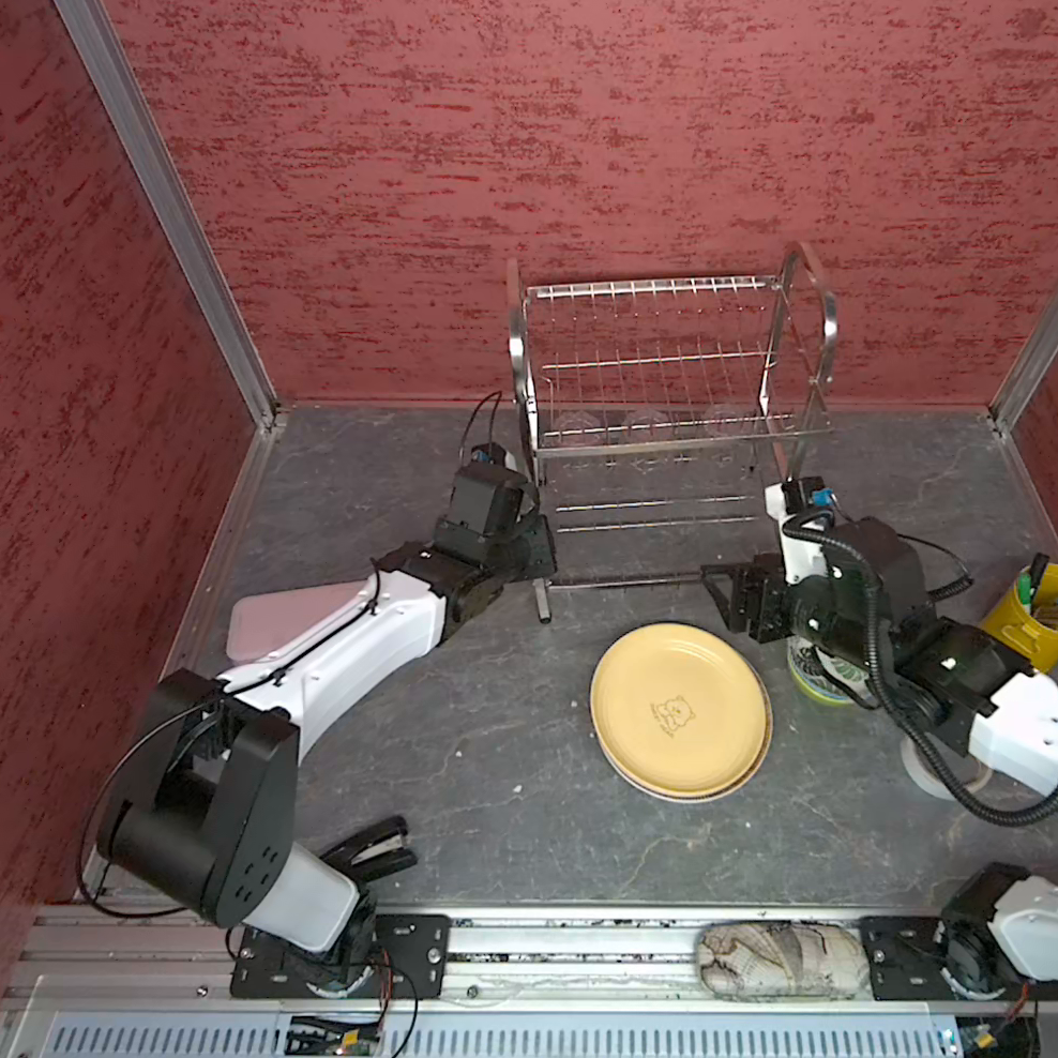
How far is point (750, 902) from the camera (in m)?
0.796
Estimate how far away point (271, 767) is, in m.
0.433
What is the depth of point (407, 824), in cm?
83.5
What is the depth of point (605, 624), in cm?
99.3
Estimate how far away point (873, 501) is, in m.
1.126
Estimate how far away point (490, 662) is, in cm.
95.8
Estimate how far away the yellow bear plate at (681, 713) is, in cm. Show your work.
Edges: (588, 713), (774, 713)
Real span ≈ 21.2 cm
Span in pixels = 774 - 588 = 186 px
Focal length ≈ 780 px
Depth = focal length × real span / span in pixels = 780 × 21.2 / 186 = 88.9 cm
